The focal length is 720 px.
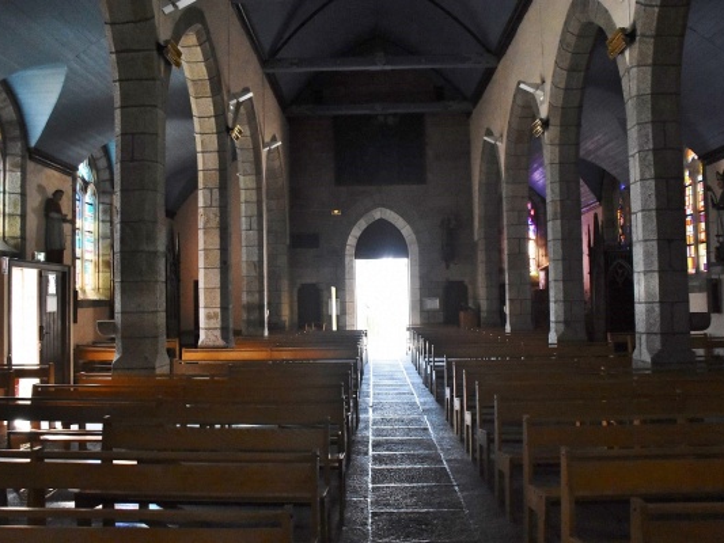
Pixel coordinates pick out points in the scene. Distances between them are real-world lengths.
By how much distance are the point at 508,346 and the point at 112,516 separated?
717 cm

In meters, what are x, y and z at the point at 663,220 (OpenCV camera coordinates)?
(2.98, -0.50, 7.22)

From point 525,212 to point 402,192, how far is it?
5676mm

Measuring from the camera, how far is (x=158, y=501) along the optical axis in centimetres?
330

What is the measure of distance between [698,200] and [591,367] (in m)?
7.82

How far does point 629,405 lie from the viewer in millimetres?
4284

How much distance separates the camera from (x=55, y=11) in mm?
8882

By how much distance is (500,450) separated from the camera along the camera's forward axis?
4310 millimetres

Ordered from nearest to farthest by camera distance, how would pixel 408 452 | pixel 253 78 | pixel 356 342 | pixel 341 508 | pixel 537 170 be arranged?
pixel 341 508
pixel 408 452
pixel 356 342
pixel 253 78
pixel 537 170

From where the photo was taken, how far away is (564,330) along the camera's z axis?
10.5 meters

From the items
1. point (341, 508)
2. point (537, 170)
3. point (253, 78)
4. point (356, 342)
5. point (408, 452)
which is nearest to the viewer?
point (341, 508)

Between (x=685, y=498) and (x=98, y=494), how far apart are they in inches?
112

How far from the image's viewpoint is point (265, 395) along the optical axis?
4.91 m

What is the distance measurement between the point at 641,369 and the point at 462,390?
5.87ft

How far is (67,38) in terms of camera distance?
377 inches

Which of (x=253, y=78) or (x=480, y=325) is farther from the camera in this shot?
(x=480, y=325)

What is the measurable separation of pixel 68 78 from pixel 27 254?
2.81 meters

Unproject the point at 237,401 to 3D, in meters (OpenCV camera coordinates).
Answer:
(-0.77, 0.80, 4.42)

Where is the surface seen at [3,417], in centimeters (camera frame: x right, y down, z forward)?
(-229, 93, 457)

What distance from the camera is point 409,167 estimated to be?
19457 mm

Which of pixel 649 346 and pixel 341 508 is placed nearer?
pixel 341 508

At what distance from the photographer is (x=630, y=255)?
12.6 metres

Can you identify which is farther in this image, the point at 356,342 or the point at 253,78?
the point at 253,78
